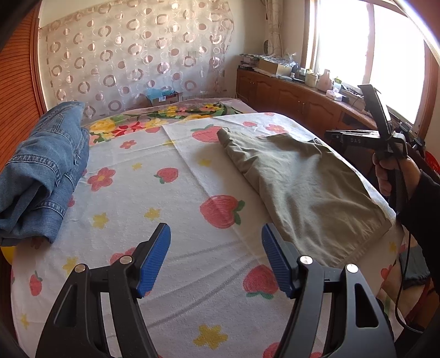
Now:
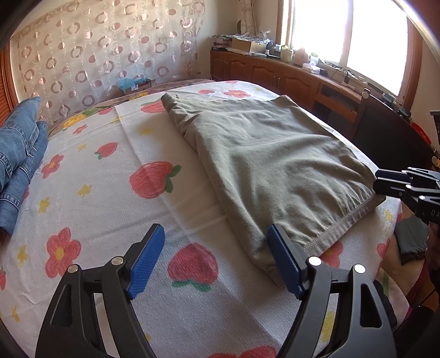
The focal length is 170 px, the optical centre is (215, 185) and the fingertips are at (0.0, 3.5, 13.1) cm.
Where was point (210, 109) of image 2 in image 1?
[259, 147]
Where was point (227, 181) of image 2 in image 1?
[284, 220]
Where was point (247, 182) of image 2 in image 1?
[297, 221]
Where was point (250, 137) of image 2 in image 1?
[295, 179]
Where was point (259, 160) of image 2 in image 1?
[303, 201]
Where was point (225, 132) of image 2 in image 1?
[280, 177]
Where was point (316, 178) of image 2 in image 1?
[342, 217]
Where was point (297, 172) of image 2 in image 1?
[329, 213]
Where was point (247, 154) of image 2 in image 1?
[295, 196]
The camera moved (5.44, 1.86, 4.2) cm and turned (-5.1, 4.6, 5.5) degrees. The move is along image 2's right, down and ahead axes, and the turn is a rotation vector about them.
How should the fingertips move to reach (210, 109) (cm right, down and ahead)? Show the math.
Same point in image 1: (259, 147)
Lens distortion: too large to triangulate
Depth ≈ 23.3 cm
Right of the camera ≈ -0.7 cm
Down from the camera ≈ -11.3 cm
Offset = (right, down, depth) - fingertips = (-0.7, -11.3, 23.3) - (0.0, 3.5, 13.1) = (-0.7, -14.8, 10.2) cm
Would closing now pinch that exact spot? no
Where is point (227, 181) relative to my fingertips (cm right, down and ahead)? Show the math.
Same point in image 1: (284, 220)
Lens distortion: too large to triangulate
Depth ≈ 13.9 cm
Right of the camera = (x - centre x) × depth / focal length = (227 - 215) × 13.9 / 170 = 1.0 cm
Down from the camera = (y - centre y) × depth / focal length = (181 - 185) × 13.9 / 170 = -0.3 cm
Offset = (right, down, depth) - fingertips = (1.0, -0.3, 13.9) - (0.0, 3.5, 13.1) = (1.0, -3.8, 0.8) cm
Would closing now pinch that exact spot? no
